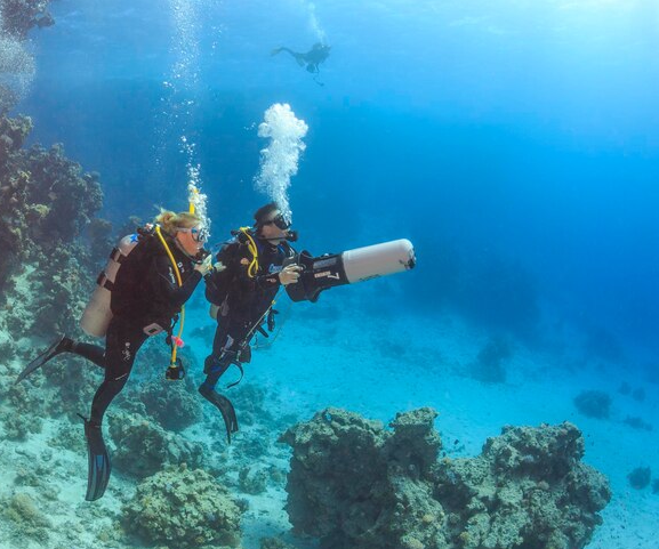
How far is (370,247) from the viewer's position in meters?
4.96

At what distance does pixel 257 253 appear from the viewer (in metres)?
6.05

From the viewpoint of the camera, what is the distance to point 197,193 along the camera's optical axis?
17.5 ft

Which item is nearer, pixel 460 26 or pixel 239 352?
pixel 239 352

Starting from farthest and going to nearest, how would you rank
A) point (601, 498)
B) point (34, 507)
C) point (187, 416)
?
point (187, 416)
point (601, 498)
point (34, 507)

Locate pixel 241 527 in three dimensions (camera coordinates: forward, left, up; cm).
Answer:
(838, 156, -449)

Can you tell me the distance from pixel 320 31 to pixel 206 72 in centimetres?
2101

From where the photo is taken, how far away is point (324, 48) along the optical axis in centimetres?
3336

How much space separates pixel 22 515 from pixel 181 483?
2.11 meters

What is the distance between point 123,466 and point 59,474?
1284mm

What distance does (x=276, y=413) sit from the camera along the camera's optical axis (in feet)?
53.2

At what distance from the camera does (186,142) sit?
6755cm

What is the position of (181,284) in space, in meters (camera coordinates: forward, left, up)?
(4.87, 1.53, -0.11)

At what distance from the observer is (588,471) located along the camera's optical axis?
950cm

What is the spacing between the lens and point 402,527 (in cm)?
713

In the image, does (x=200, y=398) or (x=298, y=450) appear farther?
(x=200, y=398)

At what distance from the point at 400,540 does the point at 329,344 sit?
18.0m

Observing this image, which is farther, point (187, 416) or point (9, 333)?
point (187, 416)

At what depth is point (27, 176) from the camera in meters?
11.3

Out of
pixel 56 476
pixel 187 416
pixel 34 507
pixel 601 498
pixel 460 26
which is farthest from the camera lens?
pixel 460 26

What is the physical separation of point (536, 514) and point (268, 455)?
682cm

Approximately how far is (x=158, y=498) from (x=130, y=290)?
12.2 ft

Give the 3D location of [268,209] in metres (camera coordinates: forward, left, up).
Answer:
(6.14, 0.78, 0.84)
